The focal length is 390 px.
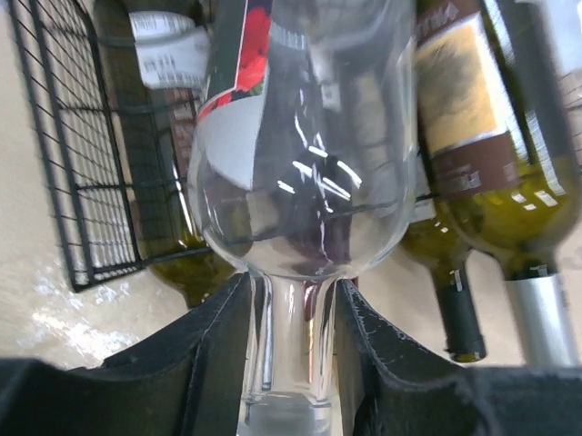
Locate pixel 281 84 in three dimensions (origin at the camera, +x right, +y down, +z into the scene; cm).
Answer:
(-0.3, -4.4, 13.1)

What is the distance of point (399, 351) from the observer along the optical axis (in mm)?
78

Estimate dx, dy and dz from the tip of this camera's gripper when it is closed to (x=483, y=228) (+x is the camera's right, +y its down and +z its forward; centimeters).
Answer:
(10.3, -1.9, 5.7)

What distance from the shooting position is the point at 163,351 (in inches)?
3.13

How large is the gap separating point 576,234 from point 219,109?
42.4 centimetres

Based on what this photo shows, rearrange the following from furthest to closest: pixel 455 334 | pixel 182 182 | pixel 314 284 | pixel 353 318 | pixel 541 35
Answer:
1. pixel 455 334
2. pixel 182 182
3. pixel 541 35
4. pixel 314 284
5. pixel 353 318

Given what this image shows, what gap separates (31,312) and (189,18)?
0.795ft

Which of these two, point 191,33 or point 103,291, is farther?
point 103,291

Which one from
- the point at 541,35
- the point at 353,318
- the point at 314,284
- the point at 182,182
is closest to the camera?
the point at 353,318

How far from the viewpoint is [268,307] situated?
12.5 centimetres

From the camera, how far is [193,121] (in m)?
0.250

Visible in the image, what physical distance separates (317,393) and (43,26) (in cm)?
21.1

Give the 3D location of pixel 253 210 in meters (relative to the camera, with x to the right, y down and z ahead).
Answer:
(-0.012, -0.002, 0.124)

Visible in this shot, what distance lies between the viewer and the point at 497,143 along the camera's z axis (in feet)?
0.615

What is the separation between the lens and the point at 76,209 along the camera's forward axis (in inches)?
7.47

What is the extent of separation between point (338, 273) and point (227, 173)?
1.90 inches

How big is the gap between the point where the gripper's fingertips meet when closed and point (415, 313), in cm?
24.7

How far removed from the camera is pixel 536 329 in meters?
0.207

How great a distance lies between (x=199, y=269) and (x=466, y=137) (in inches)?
7.06

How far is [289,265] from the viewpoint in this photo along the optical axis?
0.404ft

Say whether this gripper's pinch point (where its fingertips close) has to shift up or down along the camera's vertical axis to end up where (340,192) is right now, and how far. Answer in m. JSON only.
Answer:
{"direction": "up", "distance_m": 0.034}

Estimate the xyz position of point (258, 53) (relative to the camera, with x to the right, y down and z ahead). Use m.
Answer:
(-0.011, -0.055, 0.133)

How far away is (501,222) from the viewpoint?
199 mm

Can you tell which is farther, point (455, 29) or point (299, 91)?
point (455, 29)

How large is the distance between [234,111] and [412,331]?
298 mm

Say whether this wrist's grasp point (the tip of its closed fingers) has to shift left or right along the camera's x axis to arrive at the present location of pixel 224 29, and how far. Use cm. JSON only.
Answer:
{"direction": "left", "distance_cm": 2.5}
